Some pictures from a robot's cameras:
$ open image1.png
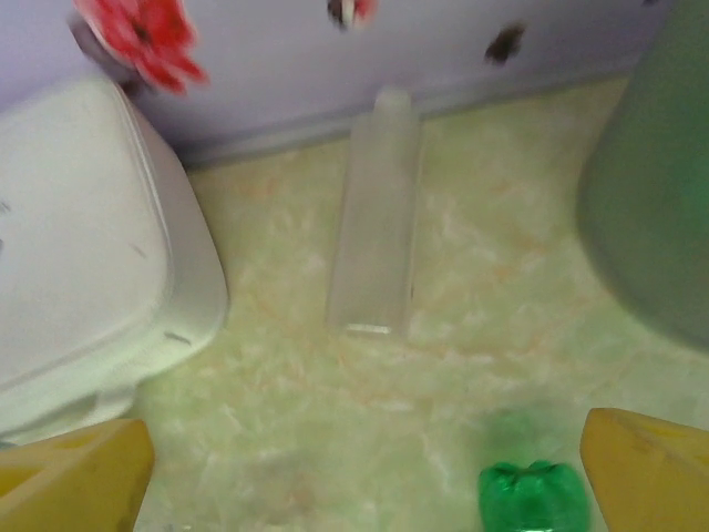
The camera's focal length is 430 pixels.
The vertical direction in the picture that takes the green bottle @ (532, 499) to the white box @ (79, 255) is up.
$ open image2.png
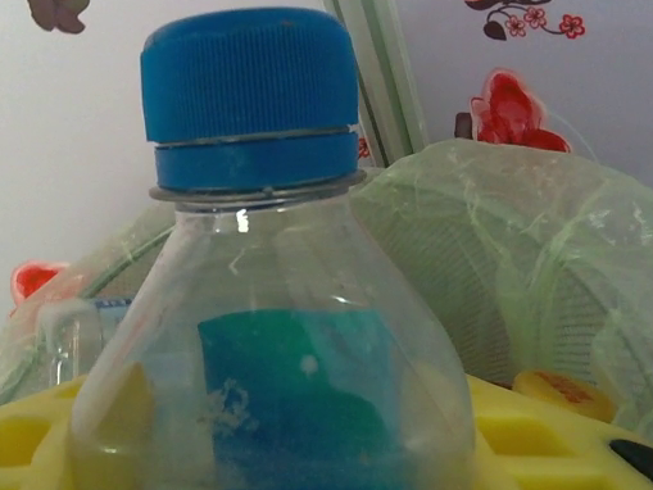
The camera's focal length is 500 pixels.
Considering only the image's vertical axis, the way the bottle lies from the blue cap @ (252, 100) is down.
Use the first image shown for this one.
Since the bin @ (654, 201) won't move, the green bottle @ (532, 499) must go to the right in the image to meet it.
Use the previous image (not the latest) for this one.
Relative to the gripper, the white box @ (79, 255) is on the left.
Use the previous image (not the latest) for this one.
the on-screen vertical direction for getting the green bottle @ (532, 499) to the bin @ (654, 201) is up
